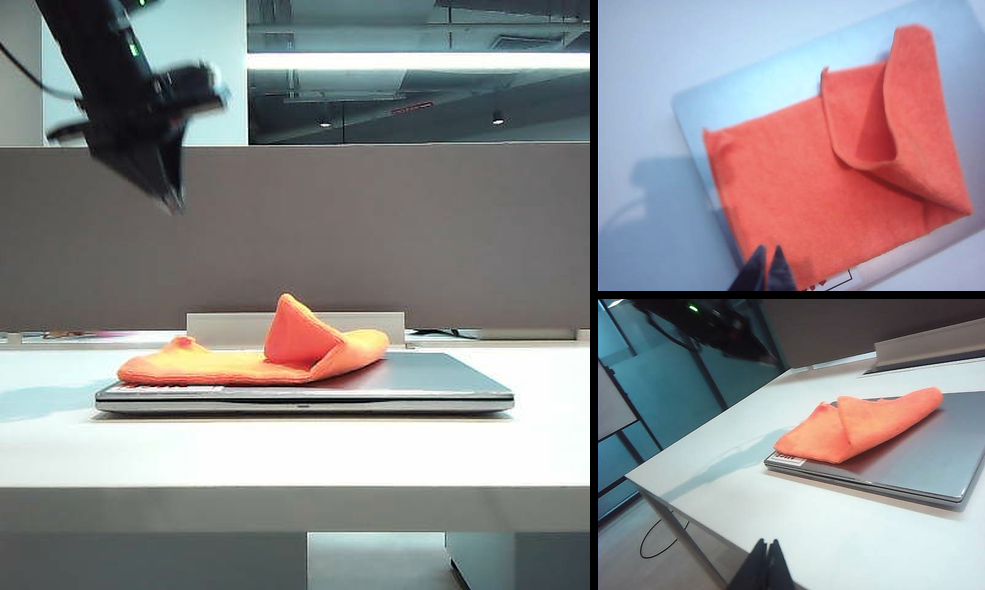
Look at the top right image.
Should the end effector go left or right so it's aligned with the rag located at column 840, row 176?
Right

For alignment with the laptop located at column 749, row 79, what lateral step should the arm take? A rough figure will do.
Left 4 cm

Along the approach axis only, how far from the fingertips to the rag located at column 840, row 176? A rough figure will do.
14 cm

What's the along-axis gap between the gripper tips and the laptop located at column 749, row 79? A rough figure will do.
20 cm

